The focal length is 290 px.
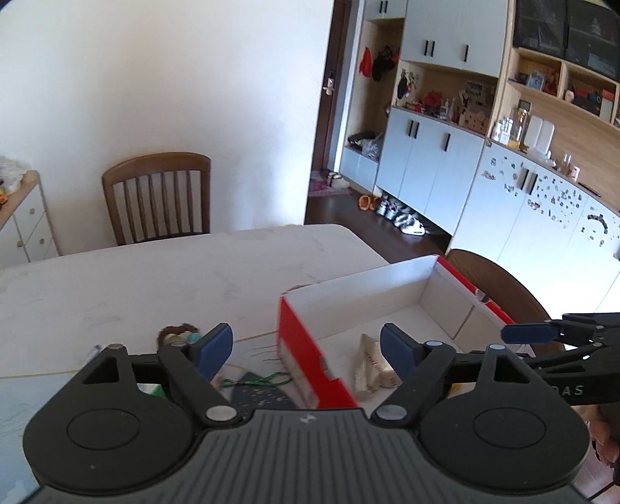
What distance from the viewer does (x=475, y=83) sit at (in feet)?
5.844

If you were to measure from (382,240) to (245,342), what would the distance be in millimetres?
2007

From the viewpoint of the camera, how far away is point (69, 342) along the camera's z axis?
324 millimetres

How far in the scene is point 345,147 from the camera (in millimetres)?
3010

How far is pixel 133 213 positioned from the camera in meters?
1.051

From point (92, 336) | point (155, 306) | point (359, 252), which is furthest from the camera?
point (359, 252)

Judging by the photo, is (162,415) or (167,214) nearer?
(162,415)

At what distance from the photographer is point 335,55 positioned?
2519 mm

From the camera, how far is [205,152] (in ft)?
3.709

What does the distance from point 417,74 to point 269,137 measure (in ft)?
6.269

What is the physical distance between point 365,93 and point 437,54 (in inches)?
45.04

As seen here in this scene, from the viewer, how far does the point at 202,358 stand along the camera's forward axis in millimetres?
109

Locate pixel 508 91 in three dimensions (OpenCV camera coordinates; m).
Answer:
(1.409, -1.158, 1.394)

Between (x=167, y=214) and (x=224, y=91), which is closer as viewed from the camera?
(x=224, y=91)

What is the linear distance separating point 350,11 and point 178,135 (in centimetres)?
259.1

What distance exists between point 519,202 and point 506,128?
0.558 metres

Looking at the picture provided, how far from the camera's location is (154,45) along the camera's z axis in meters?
0.759

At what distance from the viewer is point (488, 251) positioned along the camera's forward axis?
5.801 ft

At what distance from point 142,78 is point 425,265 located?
1.136 metres

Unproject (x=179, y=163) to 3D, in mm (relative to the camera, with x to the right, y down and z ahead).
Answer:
(-500, -372, 1024)

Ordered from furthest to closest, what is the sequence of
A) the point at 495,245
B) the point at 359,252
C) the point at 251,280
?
the point at 495,245
the point at 359,252
the point at 251,280

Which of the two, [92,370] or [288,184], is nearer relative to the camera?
[92,370]

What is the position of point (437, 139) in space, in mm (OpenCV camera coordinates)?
(1025, -927, 1964)
